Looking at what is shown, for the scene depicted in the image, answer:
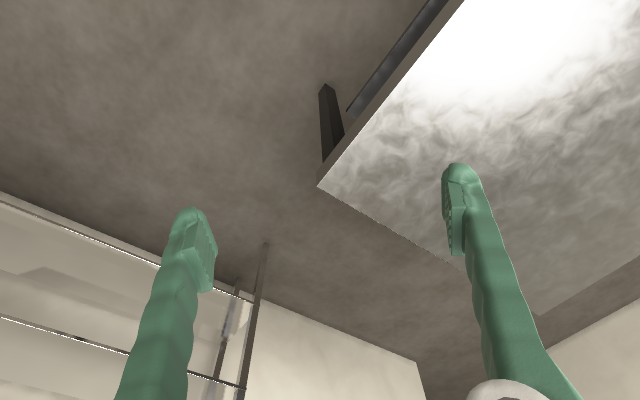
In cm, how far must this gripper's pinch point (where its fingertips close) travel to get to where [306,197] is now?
172.5

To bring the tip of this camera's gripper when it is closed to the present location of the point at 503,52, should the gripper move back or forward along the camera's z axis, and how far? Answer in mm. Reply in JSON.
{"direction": "forward", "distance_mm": 505}

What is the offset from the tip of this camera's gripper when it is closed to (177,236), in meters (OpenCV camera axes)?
(-0.071, 0.012, -0.020)

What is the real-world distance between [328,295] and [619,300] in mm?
2263

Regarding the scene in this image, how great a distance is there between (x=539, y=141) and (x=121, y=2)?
1.63m

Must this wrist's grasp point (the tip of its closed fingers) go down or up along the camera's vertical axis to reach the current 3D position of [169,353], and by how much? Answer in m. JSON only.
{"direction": "down", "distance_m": 0.040}

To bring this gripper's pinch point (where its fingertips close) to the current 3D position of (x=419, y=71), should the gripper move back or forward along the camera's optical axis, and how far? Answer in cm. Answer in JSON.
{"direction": "forward", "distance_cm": 52.3}

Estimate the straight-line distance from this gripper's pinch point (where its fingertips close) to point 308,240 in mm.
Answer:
1926

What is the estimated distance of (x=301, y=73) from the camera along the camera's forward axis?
1.51 meters

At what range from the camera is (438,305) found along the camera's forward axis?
2.48 m

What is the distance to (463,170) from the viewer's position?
15.2 centimetres

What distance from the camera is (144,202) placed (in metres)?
1.89

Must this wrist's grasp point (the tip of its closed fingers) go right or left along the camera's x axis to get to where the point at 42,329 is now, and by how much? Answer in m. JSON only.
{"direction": "left", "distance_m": 0.934}

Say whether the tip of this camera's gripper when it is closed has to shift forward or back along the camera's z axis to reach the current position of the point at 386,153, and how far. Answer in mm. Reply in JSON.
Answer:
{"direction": "forward", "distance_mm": 629}

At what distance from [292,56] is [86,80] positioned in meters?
0.98

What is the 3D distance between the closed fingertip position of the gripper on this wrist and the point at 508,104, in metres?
0.75

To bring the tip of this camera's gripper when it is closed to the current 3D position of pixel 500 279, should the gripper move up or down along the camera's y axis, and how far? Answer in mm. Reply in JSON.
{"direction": "down", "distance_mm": 18}

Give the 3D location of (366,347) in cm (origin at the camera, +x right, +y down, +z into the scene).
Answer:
(38.6, 122.5, 266.9)

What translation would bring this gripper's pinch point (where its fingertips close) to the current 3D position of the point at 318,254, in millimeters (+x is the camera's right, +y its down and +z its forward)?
(-12, 359, 1977)

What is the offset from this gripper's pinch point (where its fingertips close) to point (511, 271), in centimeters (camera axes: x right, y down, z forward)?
(5.6, 1.6, -8.0)
